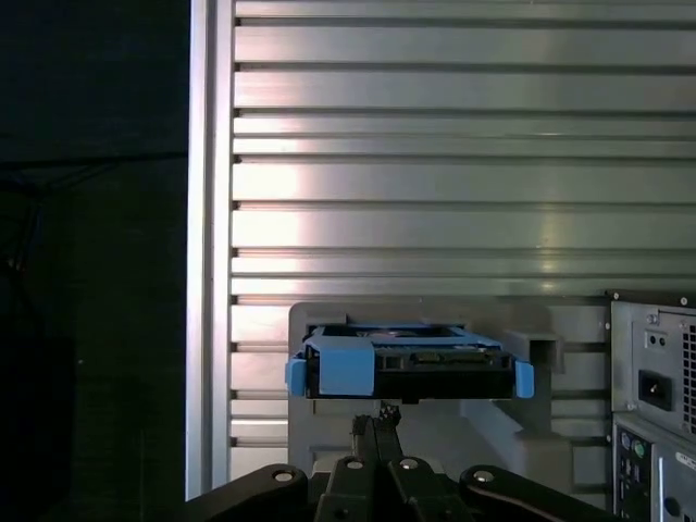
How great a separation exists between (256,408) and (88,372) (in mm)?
1040

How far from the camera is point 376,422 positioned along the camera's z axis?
0.158 meters

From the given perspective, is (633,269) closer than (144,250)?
Yes

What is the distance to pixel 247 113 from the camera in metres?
0.368

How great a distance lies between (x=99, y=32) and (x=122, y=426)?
3.668ft

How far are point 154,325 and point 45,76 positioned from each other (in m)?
0.783

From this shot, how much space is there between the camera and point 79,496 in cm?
115.4

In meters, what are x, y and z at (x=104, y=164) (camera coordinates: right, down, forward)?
(-0.651, -0.276, 1.153)

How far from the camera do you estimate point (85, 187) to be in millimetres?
1189

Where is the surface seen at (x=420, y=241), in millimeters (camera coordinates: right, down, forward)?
(62, -21, 364)

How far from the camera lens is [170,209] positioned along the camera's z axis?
118.3cm

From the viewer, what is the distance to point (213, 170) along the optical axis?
1.217ft

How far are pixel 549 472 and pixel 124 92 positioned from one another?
1.372 m

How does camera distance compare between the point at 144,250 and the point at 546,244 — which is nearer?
the point at 546,244

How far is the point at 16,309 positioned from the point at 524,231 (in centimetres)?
133.5

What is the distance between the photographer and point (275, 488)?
3.99 inches

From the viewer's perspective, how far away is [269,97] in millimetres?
367

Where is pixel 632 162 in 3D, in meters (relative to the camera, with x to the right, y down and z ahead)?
(0.245, -0.090, 0.366)

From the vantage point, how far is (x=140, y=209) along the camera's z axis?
1185mm

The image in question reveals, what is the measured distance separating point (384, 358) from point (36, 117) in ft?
4.667

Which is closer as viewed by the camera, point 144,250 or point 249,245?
point 249,245
